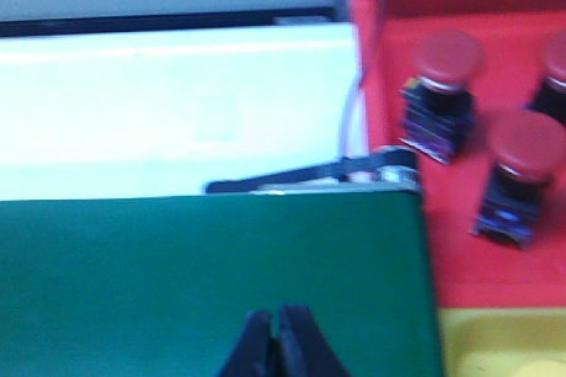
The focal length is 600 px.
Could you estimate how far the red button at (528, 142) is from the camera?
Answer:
approx. 29.2 cm
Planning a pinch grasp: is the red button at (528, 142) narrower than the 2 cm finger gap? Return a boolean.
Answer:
false
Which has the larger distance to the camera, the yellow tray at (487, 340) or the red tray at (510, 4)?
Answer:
the red tray
